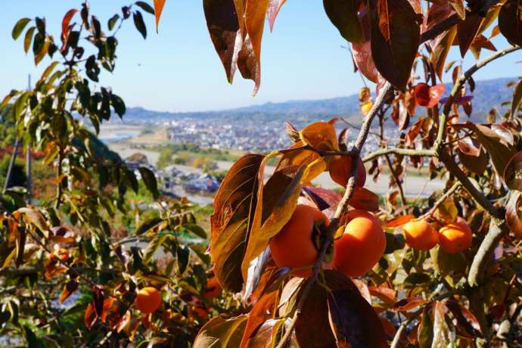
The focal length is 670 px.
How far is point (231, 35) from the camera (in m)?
0.745
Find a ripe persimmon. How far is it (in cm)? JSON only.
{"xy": [298, 240], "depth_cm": 70.5}
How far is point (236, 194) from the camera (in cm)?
74.0
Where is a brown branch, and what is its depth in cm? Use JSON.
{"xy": [399, 153], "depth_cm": 99.9}
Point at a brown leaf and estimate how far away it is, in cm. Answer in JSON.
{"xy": [234, 219], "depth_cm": 73.9}
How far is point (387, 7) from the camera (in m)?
0.685
